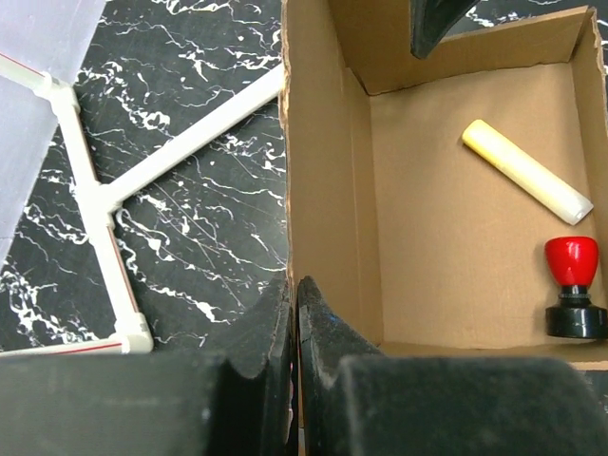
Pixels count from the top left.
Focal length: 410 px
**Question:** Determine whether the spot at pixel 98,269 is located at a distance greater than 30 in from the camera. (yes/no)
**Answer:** no

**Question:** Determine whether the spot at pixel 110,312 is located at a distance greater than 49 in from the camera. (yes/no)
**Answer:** no

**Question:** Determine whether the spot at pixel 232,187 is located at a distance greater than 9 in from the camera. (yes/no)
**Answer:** yes

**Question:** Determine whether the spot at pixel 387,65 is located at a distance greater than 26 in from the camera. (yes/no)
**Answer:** no

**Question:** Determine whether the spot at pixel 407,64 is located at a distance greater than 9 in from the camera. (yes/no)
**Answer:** yes

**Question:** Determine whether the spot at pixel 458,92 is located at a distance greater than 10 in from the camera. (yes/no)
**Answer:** yes

